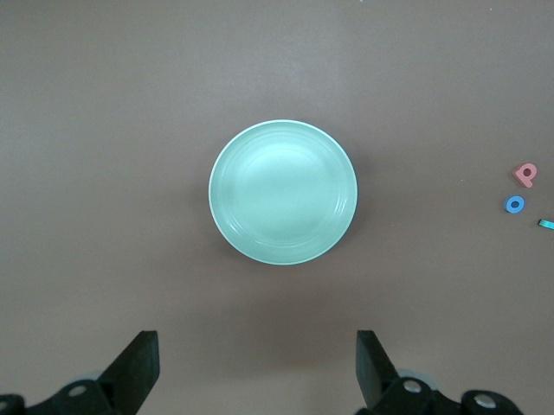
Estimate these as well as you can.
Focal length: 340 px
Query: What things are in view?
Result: A plate, small pink, blue and teal pieces, and black gripper fingers
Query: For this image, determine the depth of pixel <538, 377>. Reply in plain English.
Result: It's about 54.4 centimetres away.
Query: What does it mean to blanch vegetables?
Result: Boil them briefly, then cool them in ice water
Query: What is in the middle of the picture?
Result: A mint green plate
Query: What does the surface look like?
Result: Plain, smooth and greyish-brown
